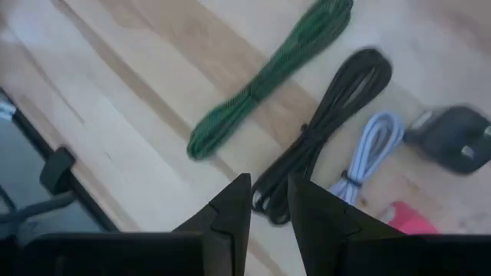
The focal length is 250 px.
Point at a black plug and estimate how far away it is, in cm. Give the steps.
Position in the image: (456, 138)
Opposite edges: (435, 163), (472, 110)
Span in pixels = √((472 - 435)² + (163 - 110)²) = 65 px
Physical span ≈ 3.3 cm
Distance = focal length × physical span / span in pixels = 250 × 3.3 / 65 = 12.7 cm
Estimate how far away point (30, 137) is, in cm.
30.2
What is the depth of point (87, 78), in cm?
26.5
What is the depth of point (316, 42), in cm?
18.2
